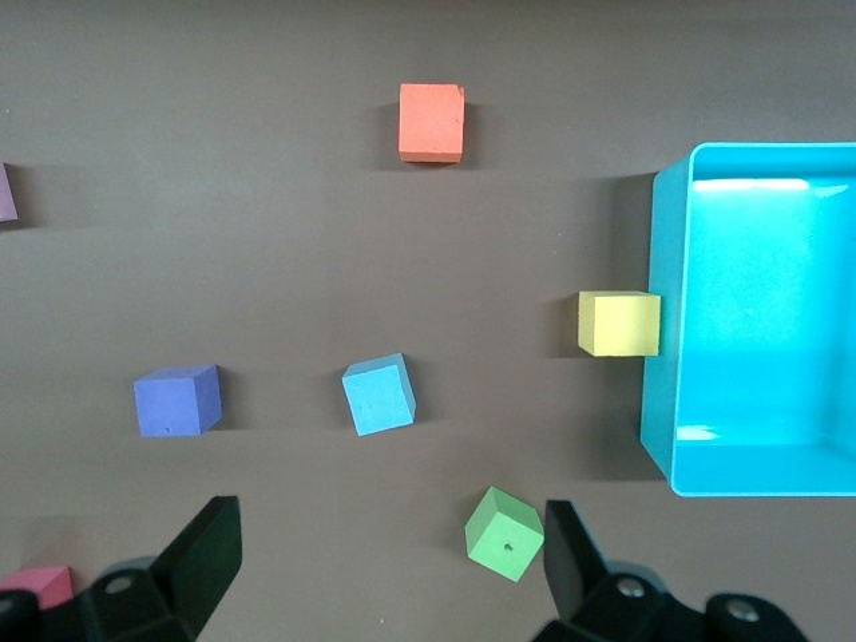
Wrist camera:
Up/down (gripper camera) from the gripper axis to the orange block near 432,107: Up.
gap fingertips the blue block near 179,404: 430 mm.
measured depth of the orange block near 432,107: 474 mm.
